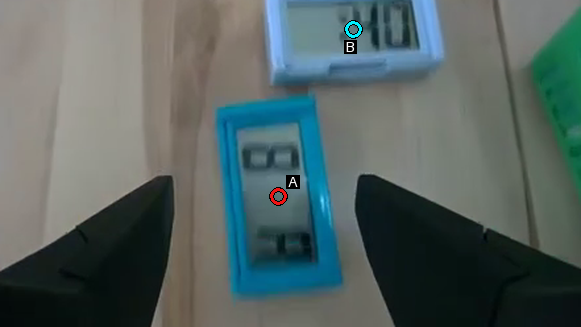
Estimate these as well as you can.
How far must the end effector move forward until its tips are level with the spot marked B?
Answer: 60 millimeters.
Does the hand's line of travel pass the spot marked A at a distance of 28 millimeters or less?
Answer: Yes
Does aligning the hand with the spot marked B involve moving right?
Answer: Yes
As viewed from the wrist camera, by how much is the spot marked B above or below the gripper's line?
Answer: It's 32 millimeters up.
